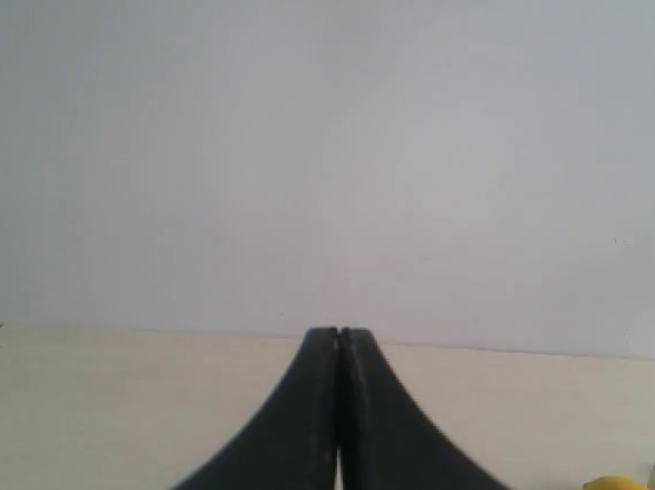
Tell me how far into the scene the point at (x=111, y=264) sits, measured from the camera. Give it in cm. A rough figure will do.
68
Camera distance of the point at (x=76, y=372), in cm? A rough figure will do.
62
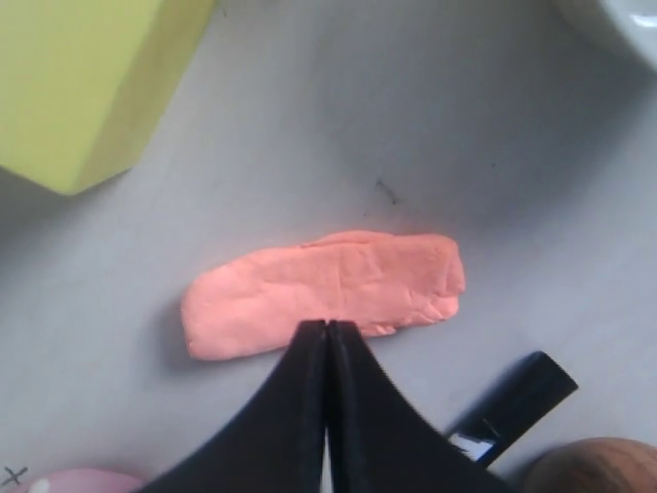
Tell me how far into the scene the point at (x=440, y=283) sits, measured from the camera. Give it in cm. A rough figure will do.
16
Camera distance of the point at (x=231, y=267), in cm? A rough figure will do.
16
